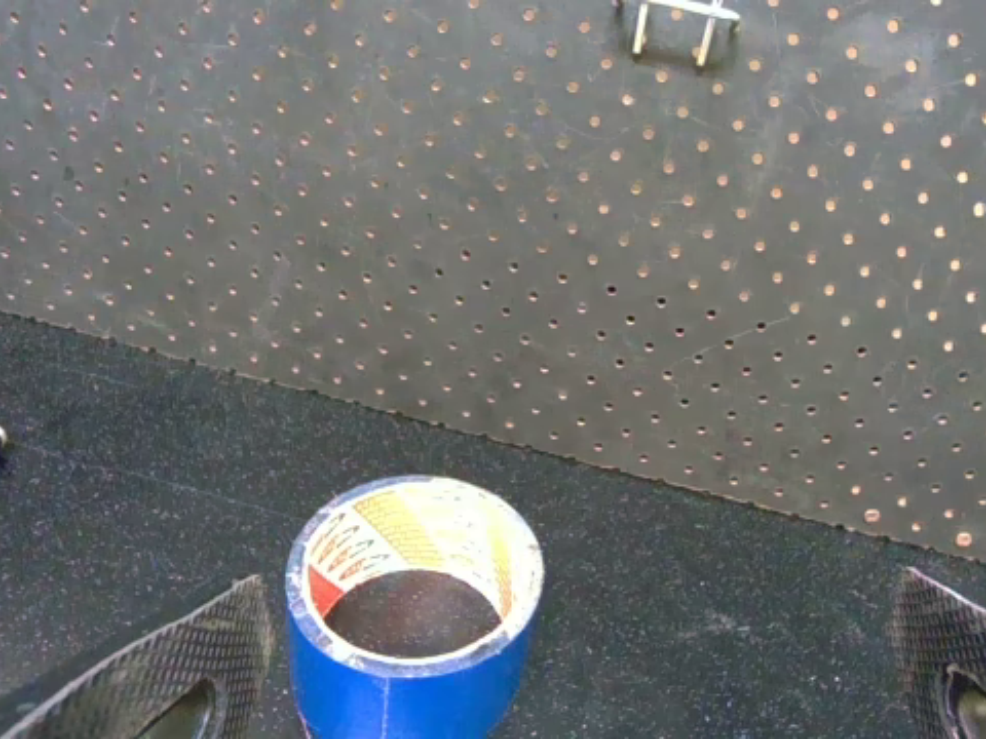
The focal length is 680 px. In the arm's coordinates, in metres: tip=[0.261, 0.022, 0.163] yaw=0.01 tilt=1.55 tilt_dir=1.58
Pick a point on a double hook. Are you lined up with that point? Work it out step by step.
Double hook: at (703, 42)
Going straight down, the gripper lands: below the image
Gap right in the image ≈ 0.033 m
Gap up in the image ≈ 0.243 m
Image right, in the arm's axes = (cos(yaw), sin(yaw)) = (cos(0.01), sin(0.01)) = (1.000, 0.010)
Image up, in the arm's axes = (-sin(yaw), cos(yaw)) = (-0.010, 1.000)
Move = gap right × image right + gap up × image up = 0.033 × (1.000, 0.010) + 0.243 × (-0.010, 1.000) = (0.031, 0.243) m
New position = tip + move = (0.261, 0.022) + (0.031, 0.243) = (0.292, 0.265) m
Length of the move = √(0.031² + 0.243²) = 0.245 m
Lined up (within 0.02 m)? 0.245 ≥ 0.02, so no
